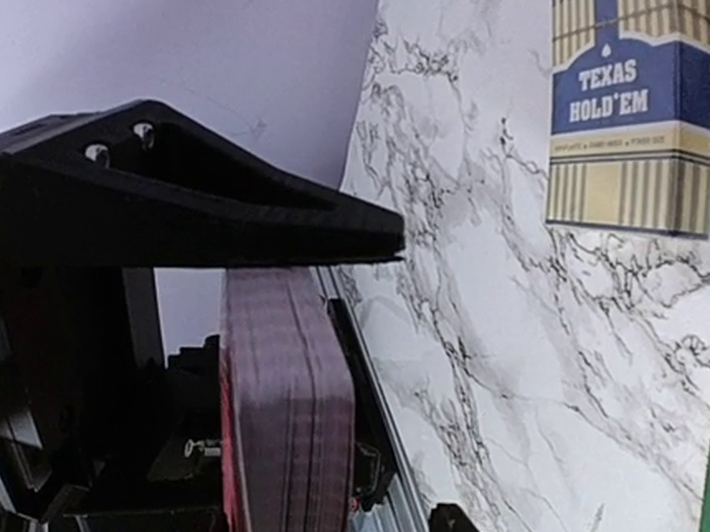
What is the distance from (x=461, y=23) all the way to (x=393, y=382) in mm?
242

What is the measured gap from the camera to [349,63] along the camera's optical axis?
0.528 m

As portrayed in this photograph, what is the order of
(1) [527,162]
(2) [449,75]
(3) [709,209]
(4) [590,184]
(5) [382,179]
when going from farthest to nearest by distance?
1. (5) [382,179]
2. (2) [449,75]
3. (1) [527,162]
4. (4) [590,184]
5. (3) [709,209]

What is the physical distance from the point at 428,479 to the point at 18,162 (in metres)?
0.309

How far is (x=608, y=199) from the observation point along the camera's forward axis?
17.3cm

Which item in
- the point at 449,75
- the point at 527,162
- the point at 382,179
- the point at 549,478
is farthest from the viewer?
the point at 382,179

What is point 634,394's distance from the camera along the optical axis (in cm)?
18.1

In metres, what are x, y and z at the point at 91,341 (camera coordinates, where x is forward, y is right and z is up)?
(0.136, -0.068, -0.020)

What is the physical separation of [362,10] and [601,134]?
0.385 metres

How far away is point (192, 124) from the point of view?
135 millimetres

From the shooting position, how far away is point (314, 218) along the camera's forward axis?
0.352 feet

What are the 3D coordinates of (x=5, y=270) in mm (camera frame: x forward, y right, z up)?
(95, -67, -1)

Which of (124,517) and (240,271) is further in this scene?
(124,517)

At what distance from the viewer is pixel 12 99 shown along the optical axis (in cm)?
46.9

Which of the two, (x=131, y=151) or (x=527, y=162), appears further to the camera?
(x=527, y=162)

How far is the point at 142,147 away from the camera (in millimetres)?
121

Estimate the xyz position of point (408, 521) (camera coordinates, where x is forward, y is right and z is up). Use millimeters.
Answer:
(362, 38, -174)

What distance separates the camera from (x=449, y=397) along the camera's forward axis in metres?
0.316

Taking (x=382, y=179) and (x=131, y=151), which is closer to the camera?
(x=131, y=151)

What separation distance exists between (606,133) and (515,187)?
0.088m

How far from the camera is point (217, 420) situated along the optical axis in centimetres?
15.4

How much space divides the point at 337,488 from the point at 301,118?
51.0 centimetres

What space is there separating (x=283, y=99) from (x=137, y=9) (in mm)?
167
